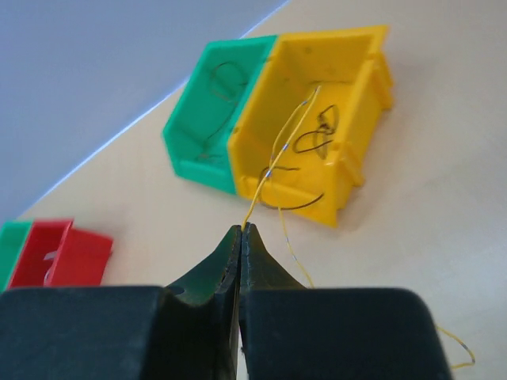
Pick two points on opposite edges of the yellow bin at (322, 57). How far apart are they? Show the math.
Actual size ≈ 17.5 cm
Opposite edges: (280, 203), (343, 30)
Apparent size = √((343 - 280)² + (203 - 30)²) = 184 px
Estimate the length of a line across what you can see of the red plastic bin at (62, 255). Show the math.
Actual size ≈ 13.7 cm
Opposite edges: (20, 254), (110, 251)
Apparent size = √((110 - 20)² + (254 - 251)²) = 90 px
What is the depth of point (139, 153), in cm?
55.5
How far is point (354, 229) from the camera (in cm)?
29.6
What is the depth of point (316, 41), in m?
0.315
